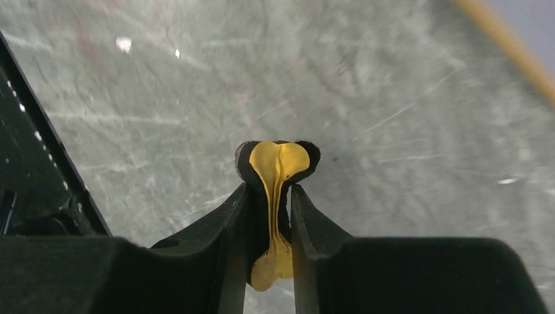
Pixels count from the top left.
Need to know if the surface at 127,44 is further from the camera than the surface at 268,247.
yes

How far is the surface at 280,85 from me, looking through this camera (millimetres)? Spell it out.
one hundred eighty-three millimetres

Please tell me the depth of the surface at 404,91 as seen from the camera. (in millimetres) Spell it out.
one hundred seventy-nine millimetres

